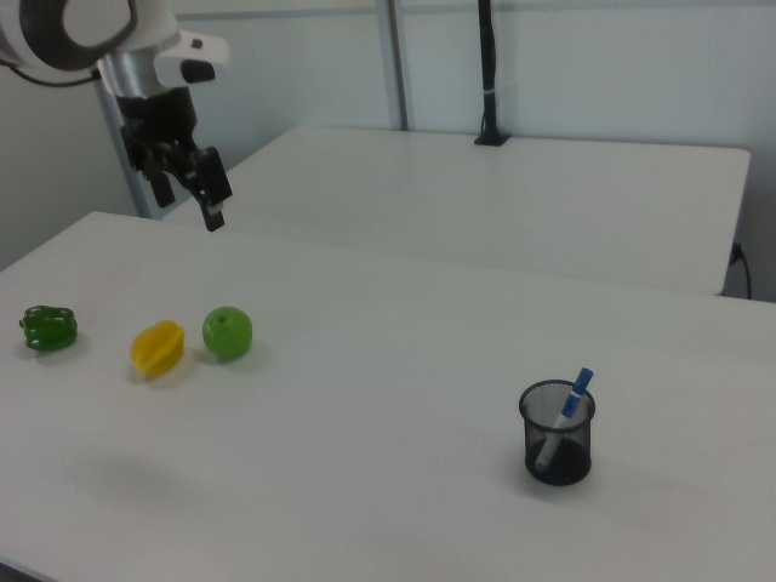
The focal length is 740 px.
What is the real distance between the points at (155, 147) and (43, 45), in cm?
20.9
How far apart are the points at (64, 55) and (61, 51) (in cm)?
0.5
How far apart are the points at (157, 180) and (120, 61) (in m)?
0.188
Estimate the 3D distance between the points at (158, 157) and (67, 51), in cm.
20.7
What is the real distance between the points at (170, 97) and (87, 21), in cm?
13.8
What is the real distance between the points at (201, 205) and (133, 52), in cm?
18.1
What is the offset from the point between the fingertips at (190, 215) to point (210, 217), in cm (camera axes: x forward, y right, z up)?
-4.1, 3.3, -0.7
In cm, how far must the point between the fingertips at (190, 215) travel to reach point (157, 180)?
5.8
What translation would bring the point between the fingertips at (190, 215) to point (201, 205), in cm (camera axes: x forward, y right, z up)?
-5.4, 2.7, 0.5
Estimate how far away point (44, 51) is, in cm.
62.2
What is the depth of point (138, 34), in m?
0.704
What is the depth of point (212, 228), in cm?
84.9
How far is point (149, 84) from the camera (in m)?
0.733
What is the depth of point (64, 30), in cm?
61.7
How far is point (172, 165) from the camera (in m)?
0.805
